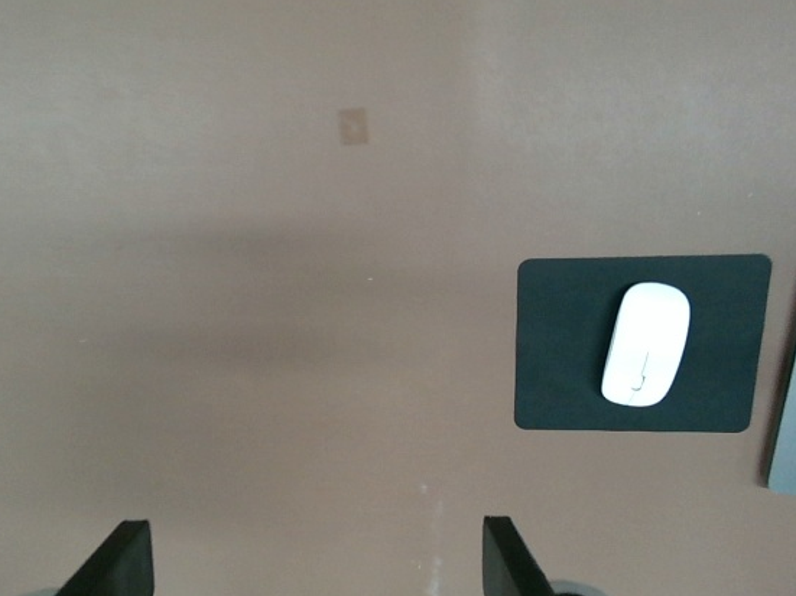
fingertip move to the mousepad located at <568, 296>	right: 20 cm, then up: 5 cm, then forward: 33 cm
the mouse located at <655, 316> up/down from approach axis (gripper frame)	up: 3 cm
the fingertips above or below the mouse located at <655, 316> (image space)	below
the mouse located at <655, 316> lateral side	right
